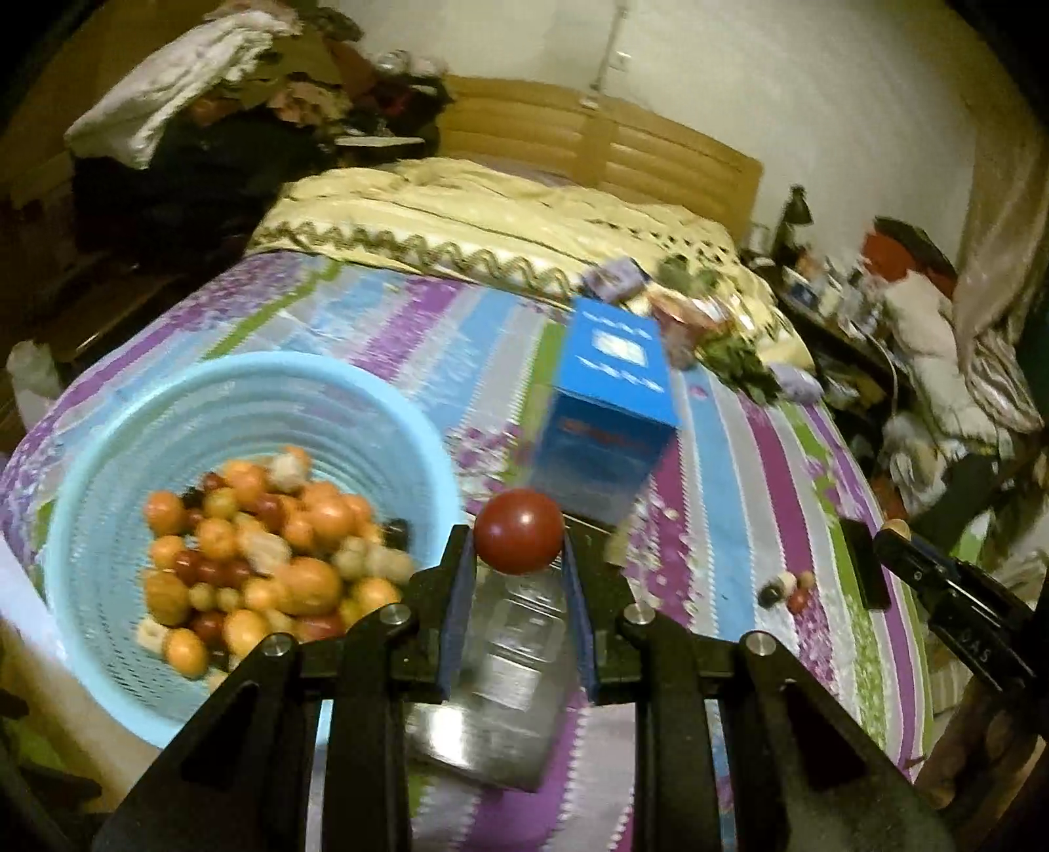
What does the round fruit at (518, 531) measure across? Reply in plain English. It measures about 1.0 inches.
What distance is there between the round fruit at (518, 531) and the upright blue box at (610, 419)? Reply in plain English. My estimate is 5.7 inches.
